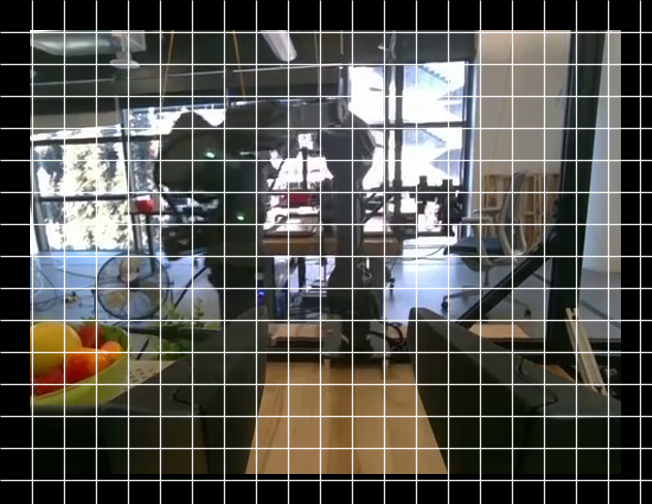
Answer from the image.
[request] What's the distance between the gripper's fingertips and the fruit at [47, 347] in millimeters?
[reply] about 296 mm
